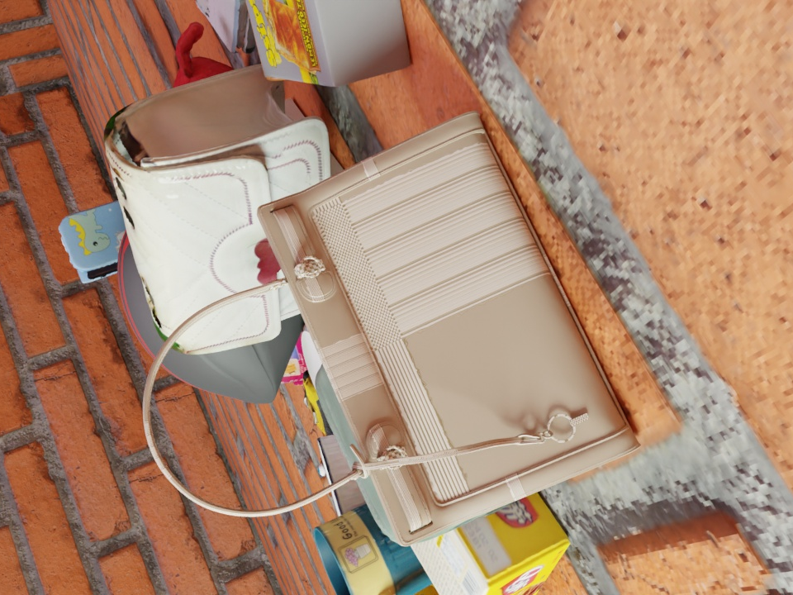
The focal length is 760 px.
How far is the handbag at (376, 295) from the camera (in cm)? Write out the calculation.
Endpoints: (150, 454), (555, 269)
Physical span ≈ 20.4 cm
Apparent span = √((555 - 150)² + (454 - 269)²) = 445 px
Distance = focal length × physical span / apparent span = 760 × 20.4 / 445 = 34.8 cm
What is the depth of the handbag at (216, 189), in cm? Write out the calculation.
Endpoints: (218, 74), (218, 352)
Physical span ≈ 20.4 cm
Apparent span = 352 - 74 = 278 px
Distance = focal length × physical span / apparent span = 760 × 20.4 / 278 = 55.8 cm
